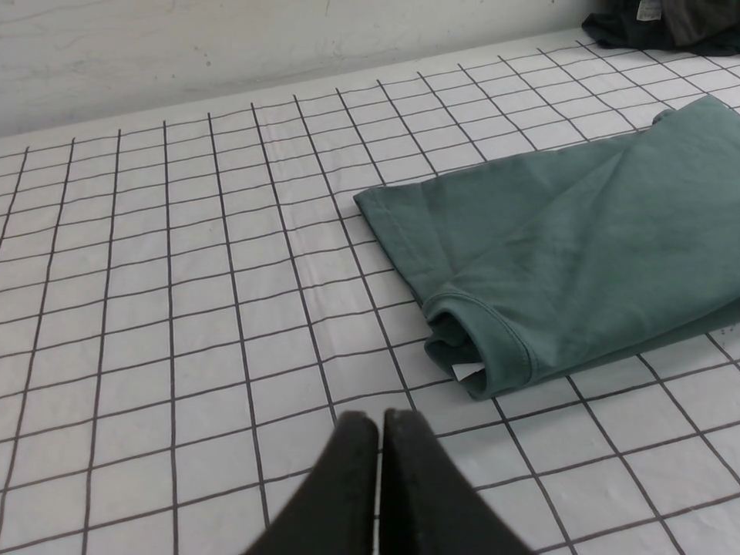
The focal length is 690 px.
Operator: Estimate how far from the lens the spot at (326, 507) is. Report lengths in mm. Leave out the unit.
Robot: 83
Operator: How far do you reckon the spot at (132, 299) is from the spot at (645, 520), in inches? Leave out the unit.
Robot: 14.8
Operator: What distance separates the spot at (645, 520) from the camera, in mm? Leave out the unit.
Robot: 345
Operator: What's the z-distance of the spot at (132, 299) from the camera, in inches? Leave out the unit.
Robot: 20.6
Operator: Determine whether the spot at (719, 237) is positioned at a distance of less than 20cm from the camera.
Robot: no
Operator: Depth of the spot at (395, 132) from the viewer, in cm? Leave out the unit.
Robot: 68.5
